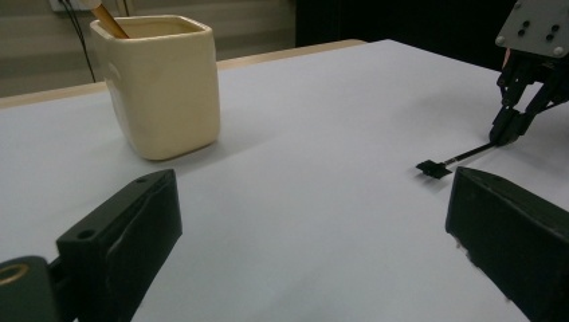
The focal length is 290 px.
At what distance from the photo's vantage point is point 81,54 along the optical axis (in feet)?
3.930

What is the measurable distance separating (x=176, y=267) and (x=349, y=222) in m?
0.128

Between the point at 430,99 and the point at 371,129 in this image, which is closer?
the point at 371,129

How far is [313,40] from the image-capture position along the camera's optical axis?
1.530 meters

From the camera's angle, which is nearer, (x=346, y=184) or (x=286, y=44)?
(x=346, y=184)

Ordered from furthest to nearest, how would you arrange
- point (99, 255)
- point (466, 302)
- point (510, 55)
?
point (510, 55)
point (466, 302)
point (99, 255)

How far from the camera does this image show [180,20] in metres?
0.276

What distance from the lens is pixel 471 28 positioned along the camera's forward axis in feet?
3.309

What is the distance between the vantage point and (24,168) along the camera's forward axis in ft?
0.837

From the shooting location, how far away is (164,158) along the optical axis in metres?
0.270

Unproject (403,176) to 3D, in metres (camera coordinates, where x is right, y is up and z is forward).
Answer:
(0.112, -0.015, 0.276)

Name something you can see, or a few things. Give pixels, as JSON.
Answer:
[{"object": "rod", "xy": [456, 160]}]

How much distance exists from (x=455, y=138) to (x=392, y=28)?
112.6 centimetres

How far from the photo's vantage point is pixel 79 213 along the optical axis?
0.713ft

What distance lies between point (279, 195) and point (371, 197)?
3.08 inches

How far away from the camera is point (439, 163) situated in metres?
0.287

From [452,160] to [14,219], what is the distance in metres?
0.379

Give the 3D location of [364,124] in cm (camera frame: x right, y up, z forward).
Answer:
(9.7, 4.5, 35.6)
